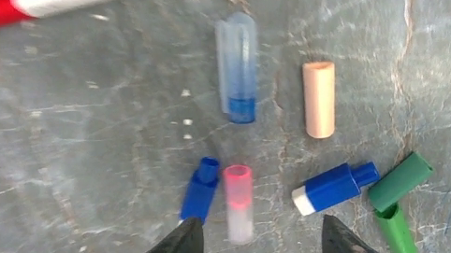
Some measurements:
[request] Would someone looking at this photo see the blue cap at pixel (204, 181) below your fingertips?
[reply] No.
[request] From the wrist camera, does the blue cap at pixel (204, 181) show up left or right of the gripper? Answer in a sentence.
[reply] To line up with the blue cap at pixel (204, 181), the gripper must shift left.
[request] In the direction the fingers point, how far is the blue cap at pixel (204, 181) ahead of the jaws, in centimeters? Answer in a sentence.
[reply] The forward distance from the fingertips along the gripper's axis to the blue cap at pixel (204, 181) is 4 cm.
